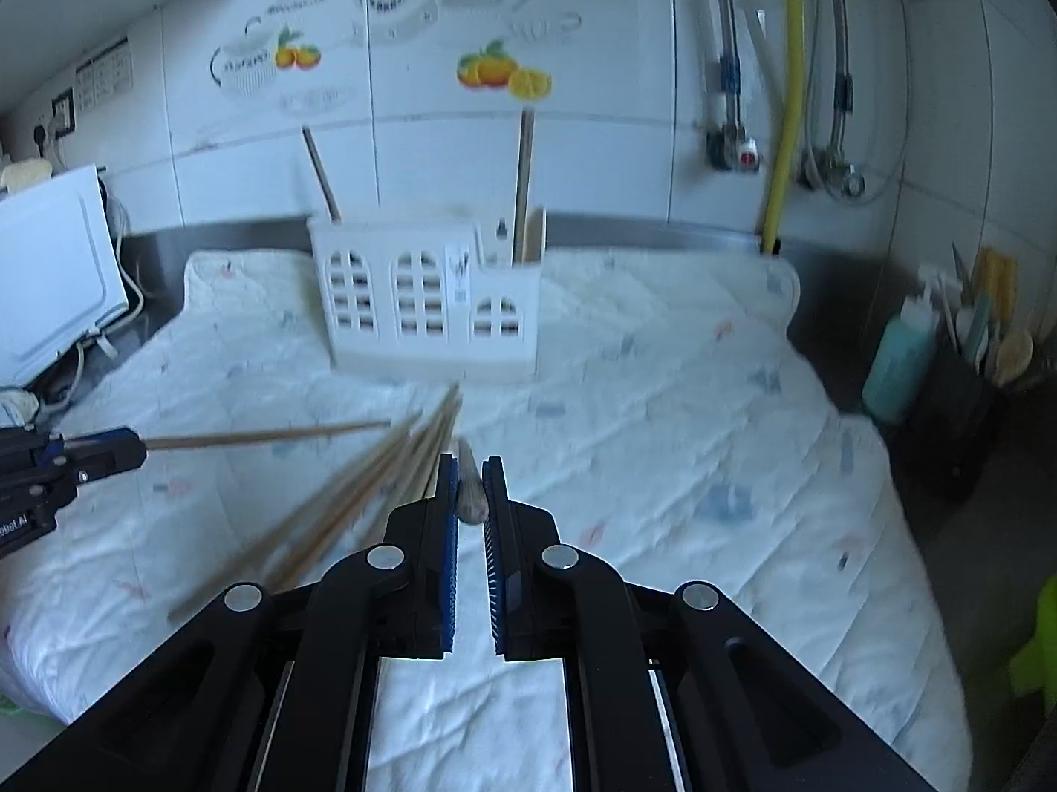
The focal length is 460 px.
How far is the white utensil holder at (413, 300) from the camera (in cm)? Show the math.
True span: about 18.6 cm
Edge pixels: (322, 303), (538, 294)
Span in pixels = sqrt((538 - 322)^2 + (303 - 294)^2) = 216 px
Depth = focal length * true span / span in pixels = 460 * 18.6 / 216 = 39.6 cm
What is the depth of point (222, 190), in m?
0.538
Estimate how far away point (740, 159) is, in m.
0.338
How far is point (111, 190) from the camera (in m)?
0.569
